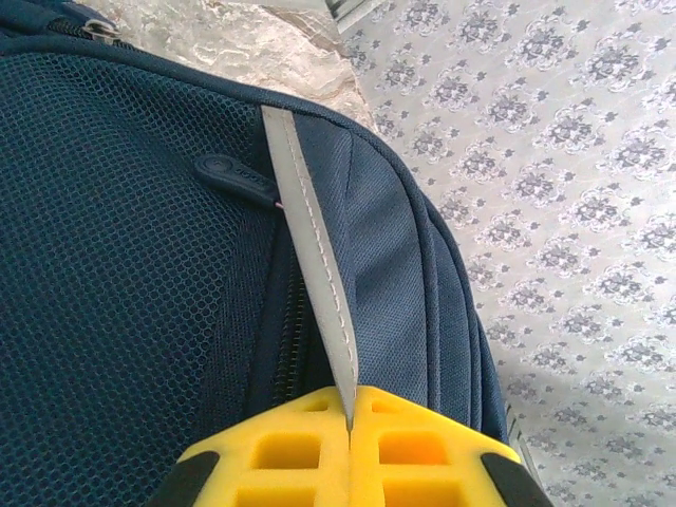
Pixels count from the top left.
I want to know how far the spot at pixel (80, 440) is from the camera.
Approx. 0.099 m
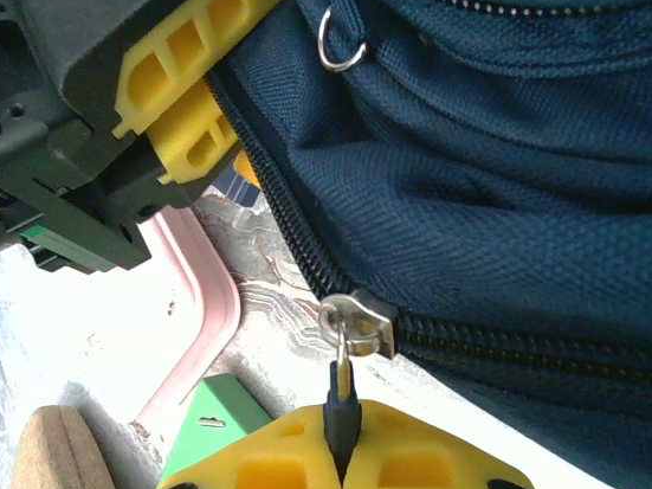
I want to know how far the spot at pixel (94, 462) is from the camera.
Approx. 0.244 m
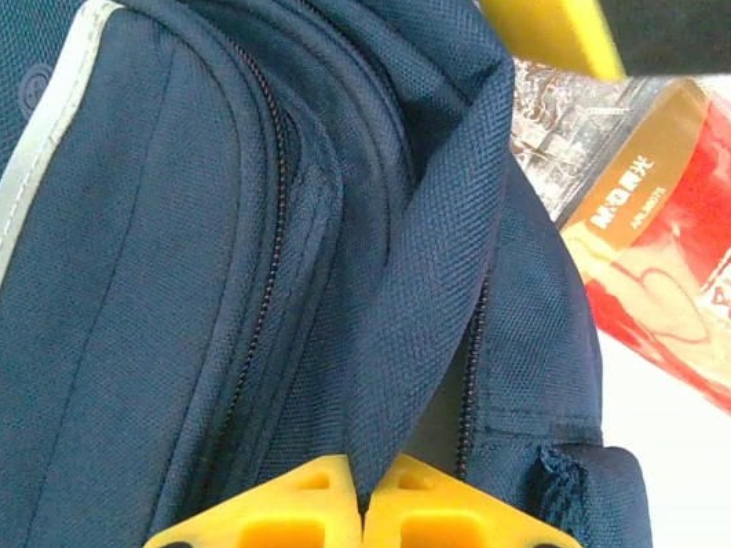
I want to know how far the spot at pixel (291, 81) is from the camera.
Approx. 0.124 m
